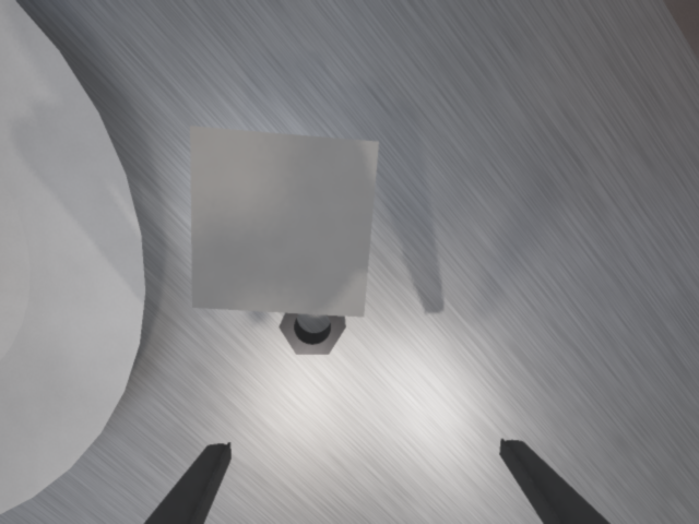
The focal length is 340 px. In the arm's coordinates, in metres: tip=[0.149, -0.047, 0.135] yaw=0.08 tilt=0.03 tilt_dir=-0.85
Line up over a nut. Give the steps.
Nut: at (311, 340)
Spot straight below the gripper: (357, 376)
Offset right in the image: about -0.022 m
Offset up in the image: about 0.023 m
Image right, in the arm's axes = (cos(yaw), sin(yaw)) = (cos(0.08), sin(0.08)) = (0.997, 0.080)
Image up, in the arm's axes = (-sin(yaw), cos(yaw)) = (-0.080, 0.997)
Move = offset right * image right + offset up * image up = -0.022 * (0.997, 0.080) + 0.023 * (-0.080, 0.997) = (-0.024, 0.021) m
New position = tip + move = (0.149, -0.047) + (-0.024, 0.021) = (0.125, -0.026) m
Distance to move = sqrt((-0.024)^2 + 0.021^2) = 0.032 m
Already lined up (within 0.02 m)? 0.032 >= 0.02, so no
